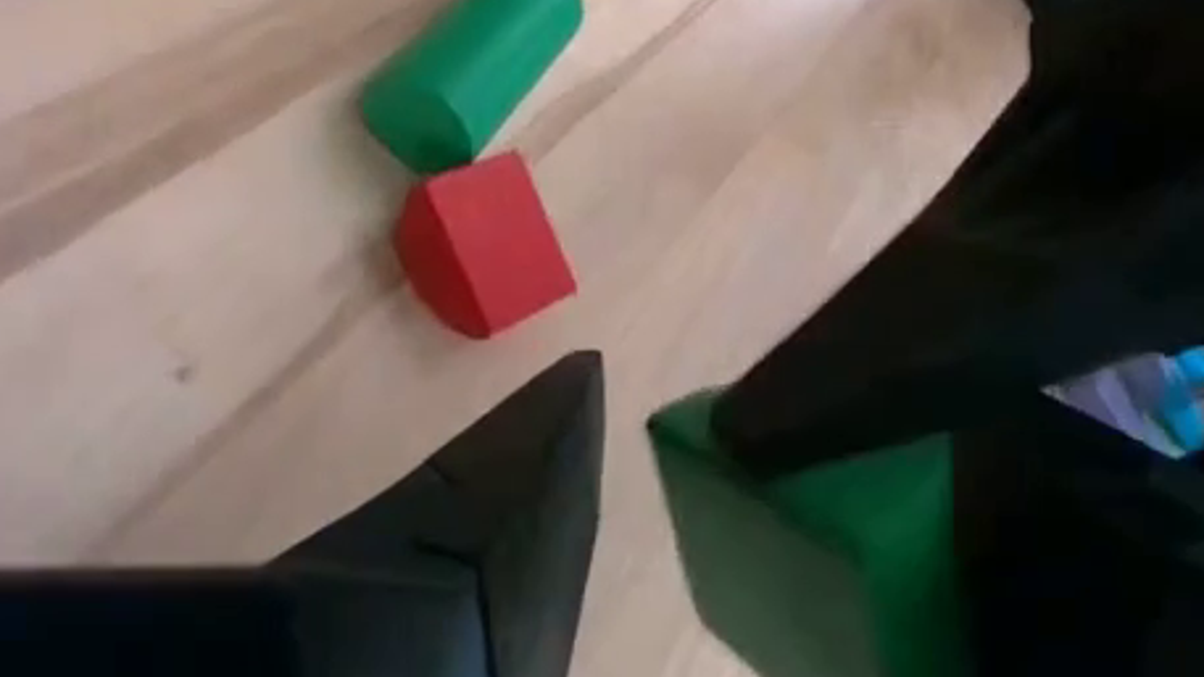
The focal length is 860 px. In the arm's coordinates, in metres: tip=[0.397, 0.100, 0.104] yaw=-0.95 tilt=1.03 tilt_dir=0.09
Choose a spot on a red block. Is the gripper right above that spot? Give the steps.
Red block: pixel (480, 251)
Spot straight below the gripper: (751, 377)
Gap right in the picture ~ 0.004 m
Gap up in the picture ~ 0.051 m
Picture right, in the arm's axes = (cos(yaw), sin(yaw)) = (cos(-0.95), sin(-0.95)) = (0.582, -0.813)
Picture up, in the arm's axes = (-sin(yaw), cos(yaw)) = (0.813, 0.582)
Move = gap right * picture right + gap up * picture up = 0.004 * (0.582, -0.813) + 0.051 * (0.813, 0.582) = (0.044, 0.026) m
Goal = tip + move = (0.397, 0.100) + (0.044, 0.026) = (0.441, 0.126) m
Distance to move = sqrt(0.044**2 + 0.026**2) = 0.051 m
Lined up (within 0.02 m)? 0.051 >= 0.02, so no
